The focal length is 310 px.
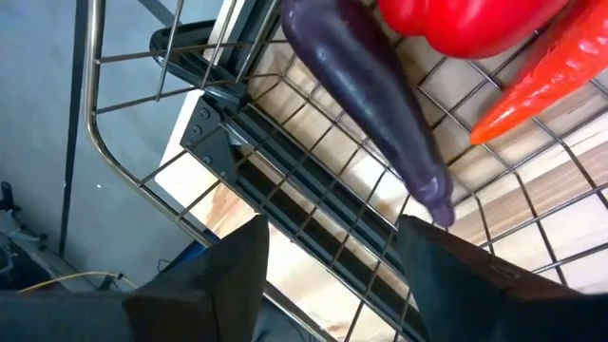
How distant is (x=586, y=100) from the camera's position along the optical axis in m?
0.156

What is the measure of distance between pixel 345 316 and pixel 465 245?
0.296 meters

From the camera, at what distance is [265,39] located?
8.00 inches

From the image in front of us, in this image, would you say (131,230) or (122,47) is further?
(131,230)

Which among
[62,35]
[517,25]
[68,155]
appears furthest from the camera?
[68,155]

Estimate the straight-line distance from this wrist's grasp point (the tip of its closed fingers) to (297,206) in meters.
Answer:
0.171

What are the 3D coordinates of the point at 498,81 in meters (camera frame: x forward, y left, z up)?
(0.169, -0.106, 0.051)

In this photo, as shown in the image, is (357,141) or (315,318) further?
(315,318)

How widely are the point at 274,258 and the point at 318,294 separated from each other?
0.206 ft

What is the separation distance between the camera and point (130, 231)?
8.198 ft

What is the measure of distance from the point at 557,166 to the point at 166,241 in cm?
251.6

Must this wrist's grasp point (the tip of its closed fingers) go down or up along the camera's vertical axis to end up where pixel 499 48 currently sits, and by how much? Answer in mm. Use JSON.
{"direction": "up", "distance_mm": 65}

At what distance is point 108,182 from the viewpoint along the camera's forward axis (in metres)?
2.226

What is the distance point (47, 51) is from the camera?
1.727m

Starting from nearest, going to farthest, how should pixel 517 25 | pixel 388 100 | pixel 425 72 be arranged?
pixel 517 25 → pixel 388 100 → pixel 425 72

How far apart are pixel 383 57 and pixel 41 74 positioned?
245.7cm

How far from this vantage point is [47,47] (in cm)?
170.7

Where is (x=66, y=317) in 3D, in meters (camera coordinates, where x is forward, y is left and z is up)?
(0.035, 0.028, -0.017)

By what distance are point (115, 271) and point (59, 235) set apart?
0.812 meters

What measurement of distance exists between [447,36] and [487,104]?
88 millimetres

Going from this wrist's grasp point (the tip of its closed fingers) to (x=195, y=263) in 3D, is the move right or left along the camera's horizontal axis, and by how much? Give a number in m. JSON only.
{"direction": "left", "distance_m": 0.035}

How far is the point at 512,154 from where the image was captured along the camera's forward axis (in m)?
0.185

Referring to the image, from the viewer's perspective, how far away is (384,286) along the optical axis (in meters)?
0.279

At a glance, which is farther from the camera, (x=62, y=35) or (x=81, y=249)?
(x=81, y=249)

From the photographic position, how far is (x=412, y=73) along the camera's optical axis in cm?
18.5

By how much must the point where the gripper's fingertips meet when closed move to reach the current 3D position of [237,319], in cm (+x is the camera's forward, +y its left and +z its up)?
(-3.6, 2.7, -1.6)

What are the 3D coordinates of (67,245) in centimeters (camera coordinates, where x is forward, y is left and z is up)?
(338.3, 265.6, -79.7)
